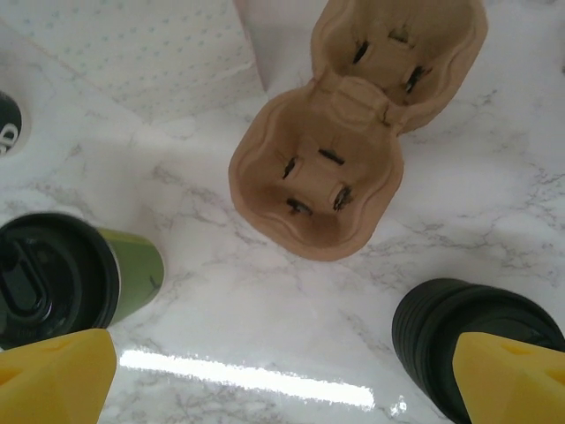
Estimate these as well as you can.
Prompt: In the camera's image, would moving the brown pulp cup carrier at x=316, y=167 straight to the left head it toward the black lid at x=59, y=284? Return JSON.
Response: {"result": "yes"}

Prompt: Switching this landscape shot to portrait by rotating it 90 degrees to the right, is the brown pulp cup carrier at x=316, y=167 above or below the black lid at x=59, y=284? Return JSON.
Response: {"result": "below"}

